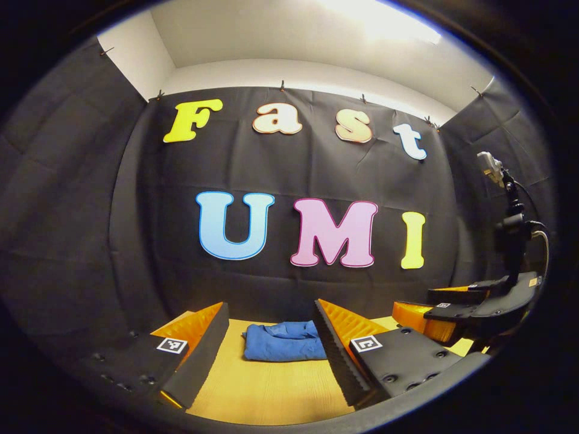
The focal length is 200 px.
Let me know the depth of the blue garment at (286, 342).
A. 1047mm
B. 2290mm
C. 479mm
C.
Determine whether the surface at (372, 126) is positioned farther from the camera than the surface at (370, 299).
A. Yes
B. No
A.
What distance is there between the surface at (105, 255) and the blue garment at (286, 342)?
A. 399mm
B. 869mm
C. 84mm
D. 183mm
B.
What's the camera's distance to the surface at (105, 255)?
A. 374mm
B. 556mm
B.
